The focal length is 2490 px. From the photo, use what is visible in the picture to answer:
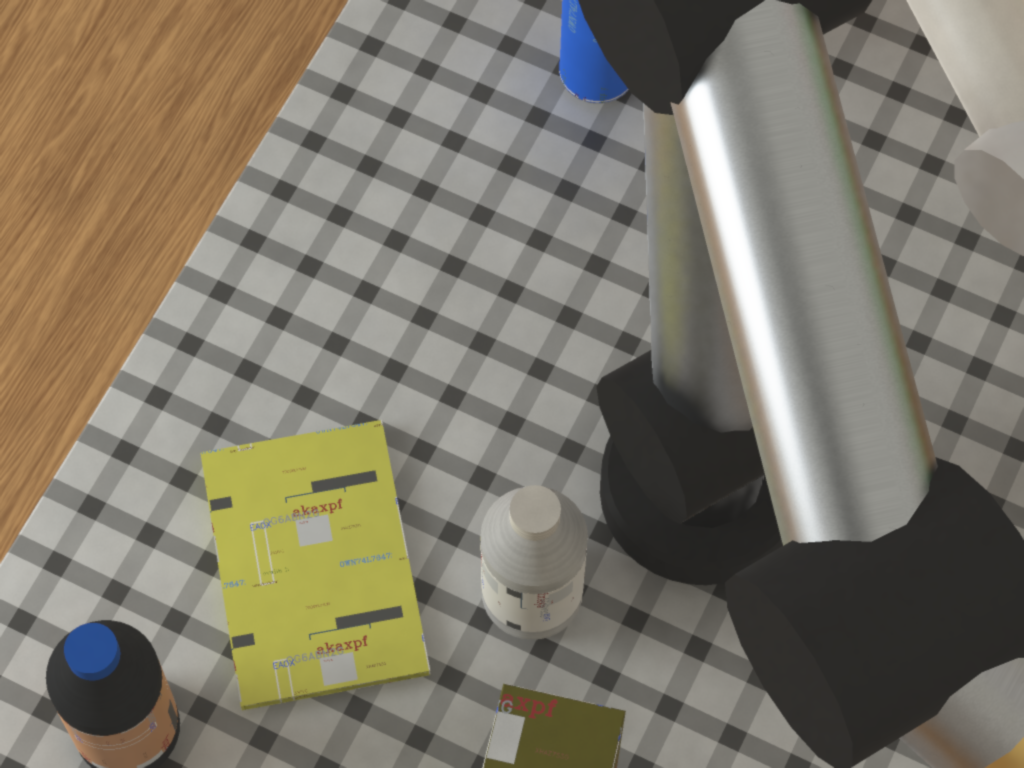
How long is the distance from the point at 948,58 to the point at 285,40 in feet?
5.087

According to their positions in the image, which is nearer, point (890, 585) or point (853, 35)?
point (890, 585)

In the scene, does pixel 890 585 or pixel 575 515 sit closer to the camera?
pixel 890 585

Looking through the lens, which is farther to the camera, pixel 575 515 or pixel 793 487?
pixel 575 515

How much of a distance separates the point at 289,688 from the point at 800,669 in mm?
549

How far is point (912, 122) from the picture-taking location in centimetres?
172.9

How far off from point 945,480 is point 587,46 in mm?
655

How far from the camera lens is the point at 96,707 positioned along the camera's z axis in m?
1.426

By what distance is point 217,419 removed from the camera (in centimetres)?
163.2

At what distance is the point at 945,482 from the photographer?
1084 millimetres

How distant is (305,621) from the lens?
156.4 cm

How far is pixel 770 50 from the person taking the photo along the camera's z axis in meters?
1.106

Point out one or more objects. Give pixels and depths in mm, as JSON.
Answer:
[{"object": "bottle", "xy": [533, 562], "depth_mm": 1472}]

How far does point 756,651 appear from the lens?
111.7 cm

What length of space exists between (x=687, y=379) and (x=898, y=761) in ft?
1.010

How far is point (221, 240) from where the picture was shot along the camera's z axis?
1688 millimetres

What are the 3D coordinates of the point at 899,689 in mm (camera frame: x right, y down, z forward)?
(164, 129, 1054)

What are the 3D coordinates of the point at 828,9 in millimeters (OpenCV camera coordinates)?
(144, -170, 1133)
